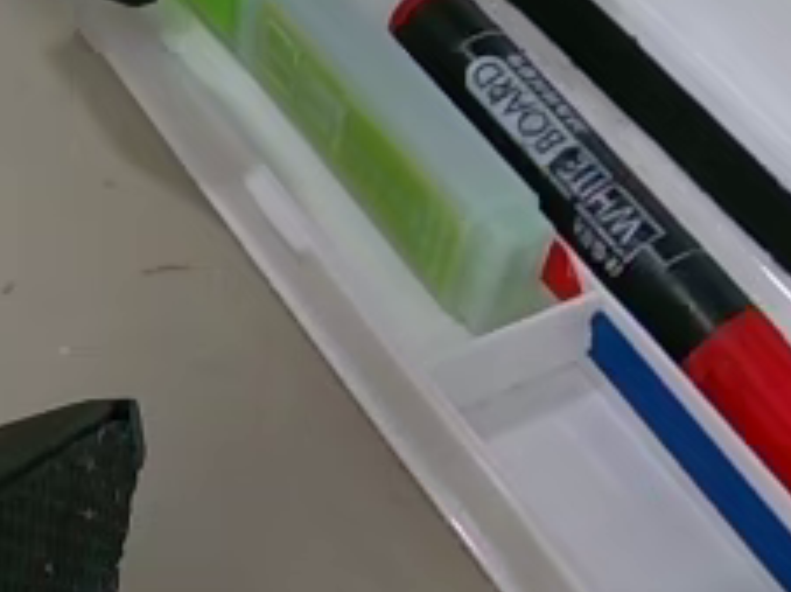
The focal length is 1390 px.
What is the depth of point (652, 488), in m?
0.226
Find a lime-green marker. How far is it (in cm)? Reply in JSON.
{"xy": [456, 211], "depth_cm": 23.6}
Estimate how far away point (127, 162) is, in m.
0.260
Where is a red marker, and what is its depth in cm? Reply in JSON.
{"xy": [656, 271], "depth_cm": 24.5}
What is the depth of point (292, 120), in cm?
26.5
